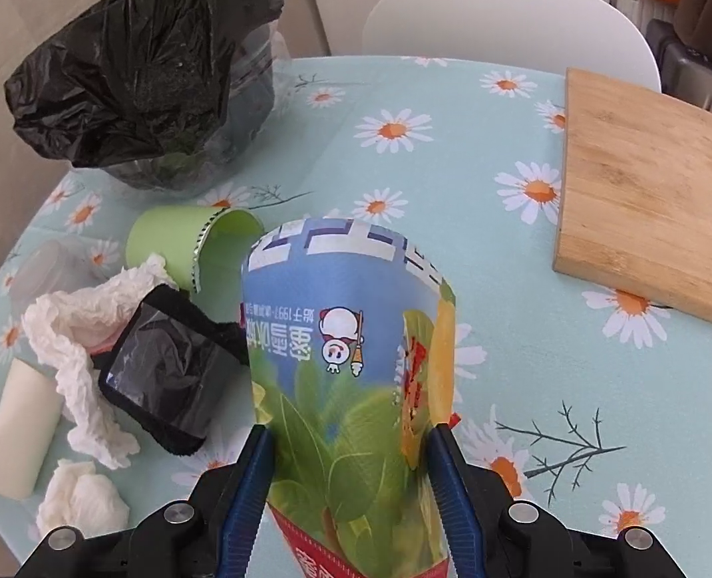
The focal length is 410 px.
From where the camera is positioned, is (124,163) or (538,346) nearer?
(538,346)

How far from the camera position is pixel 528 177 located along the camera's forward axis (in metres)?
0.27

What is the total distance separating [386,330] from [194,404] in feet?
0.45

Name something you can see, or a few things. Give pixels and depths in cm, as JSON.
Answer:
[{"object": "black trash bag", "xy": [146, 65], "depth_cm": 21.0}, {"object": "printed cone wrapper", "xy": [346, 396], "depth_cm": 9.3}]

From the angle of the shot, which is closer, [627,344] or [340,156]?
[627,344]

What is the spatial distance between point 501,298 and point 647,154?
0.18 metres

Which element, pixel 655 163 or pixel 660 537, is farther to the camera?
pixel 655 163

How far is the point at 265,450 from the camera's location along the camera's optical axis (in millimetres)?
101

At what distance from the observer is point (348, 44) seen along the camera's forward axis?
4.507ft

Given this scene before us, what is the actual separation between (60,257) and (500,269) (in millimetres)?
295

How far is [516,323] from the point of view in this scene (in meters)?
0.21

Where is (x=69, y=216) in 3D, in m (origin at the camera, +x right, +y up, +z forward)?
(-0.330, 0.094, 0.387)

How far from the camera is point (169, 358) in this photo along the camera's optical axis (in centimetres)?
18.8

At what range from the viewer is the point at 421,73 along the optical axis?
0.38 metres

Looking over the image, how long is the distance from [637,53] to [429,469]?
491 millimetres

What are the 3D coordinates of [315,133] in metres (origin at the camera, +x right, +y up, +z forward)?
(-0.035, 0.139, 0.346)

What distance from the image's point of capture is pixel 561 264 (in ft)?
0.72

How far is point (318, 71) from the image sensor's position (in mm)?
418
